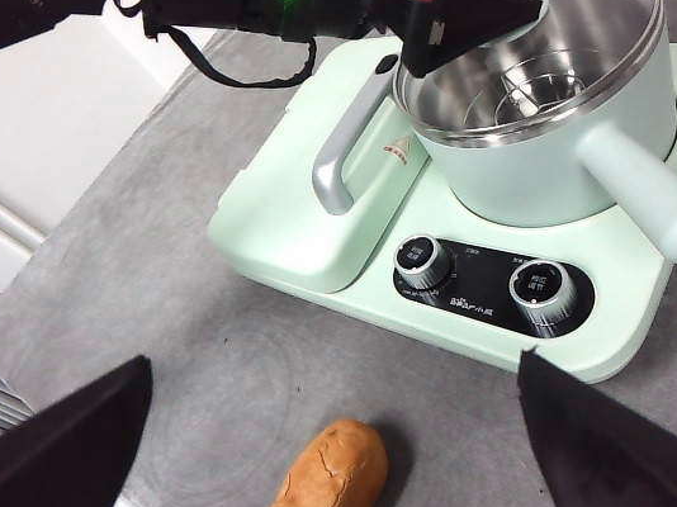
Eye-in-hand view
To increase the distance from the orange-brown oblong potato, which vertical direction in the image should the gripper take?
up
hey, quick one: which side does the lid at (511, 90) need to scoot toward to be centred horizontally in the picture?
left
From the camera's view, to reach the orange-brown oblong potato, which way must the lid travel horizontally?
left
